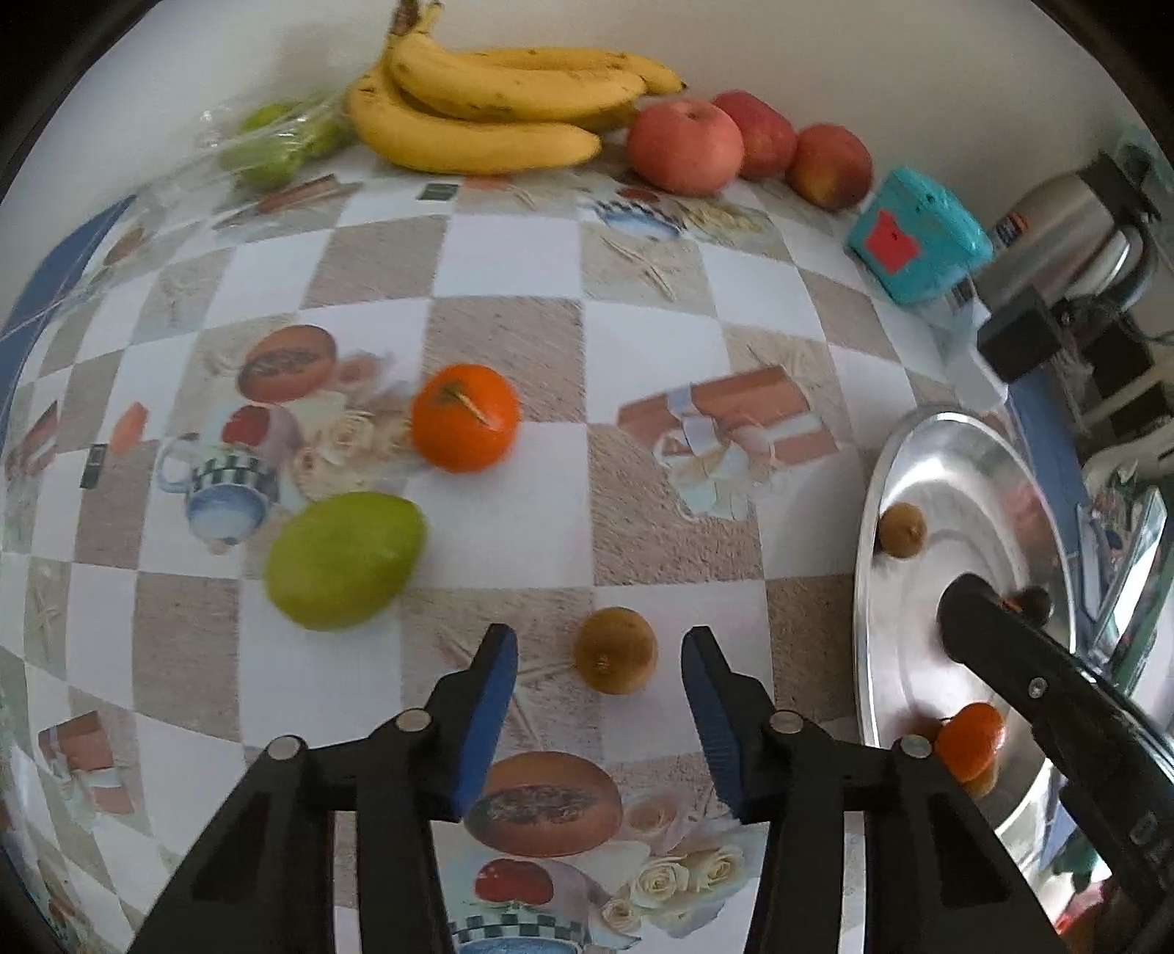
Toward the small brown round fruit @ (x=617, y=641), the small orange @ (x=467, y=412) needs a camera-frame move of 45 mm right, 67 mm down and 2 mm back.
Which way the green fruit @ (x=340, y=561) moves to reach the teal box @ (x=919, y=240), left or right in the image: right.
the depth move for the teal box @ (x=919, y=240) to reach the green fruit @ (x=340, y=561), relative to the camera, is closer
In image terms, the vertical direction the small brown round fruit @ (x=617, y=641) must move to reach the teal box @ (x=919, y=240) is up.
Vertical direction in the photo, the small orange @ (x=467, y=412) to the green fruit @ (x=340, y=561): down.
